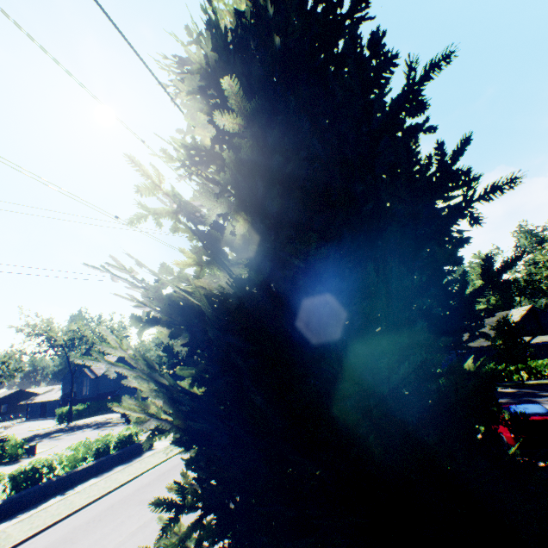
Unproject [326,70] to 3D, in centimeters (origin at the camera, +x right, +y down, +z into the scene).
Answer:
(47, -184, 250)

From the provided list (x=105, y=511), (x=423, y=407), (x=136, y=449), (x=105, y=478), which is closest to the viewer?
(x=423, y=407)

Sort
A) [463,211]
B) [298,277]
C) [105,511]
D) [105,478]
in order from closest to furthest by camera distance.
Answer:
[463,211] → [298,277] → [105,511] → [105,478]

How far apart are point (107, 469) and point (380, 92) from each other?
24.2 metres

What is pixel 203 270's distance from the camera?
2.09 m

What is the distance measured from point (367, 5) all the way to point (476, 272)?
87150 millimetres

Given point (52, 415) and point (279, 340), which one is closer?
point (279, 340)

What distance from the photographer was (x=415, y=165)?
1.22m

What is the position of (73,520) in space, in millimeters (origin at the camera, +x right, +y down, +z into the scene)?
(-8656, 10671, 11904)

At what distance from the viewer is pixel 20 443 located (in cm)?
2460

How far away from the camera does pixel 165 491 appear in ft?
44.4

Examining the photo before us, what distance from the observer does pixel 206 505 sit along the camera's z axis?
68.7 inches

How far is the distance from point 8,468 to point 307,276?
33251 mm

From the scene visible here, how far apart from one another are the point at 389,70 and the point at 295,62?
1.10 m

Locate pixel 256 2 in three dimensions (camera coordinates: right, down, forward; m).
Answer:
(-0.18, -2.84, 2.89)

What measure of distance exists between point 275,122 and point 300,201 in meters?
0.84

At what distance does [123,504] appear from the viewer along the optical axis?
12774 millimetres

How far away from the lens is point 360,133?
1521 millimetres

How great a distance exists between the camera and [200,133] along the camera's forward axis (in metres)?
2.63

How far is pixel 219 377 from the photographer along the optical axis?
1839 millimetres

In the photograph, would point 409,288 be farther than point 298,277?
No

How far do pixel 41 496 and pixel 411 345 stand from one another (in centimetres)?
2124

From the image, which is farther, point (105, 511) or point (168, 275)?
point (105, 511)
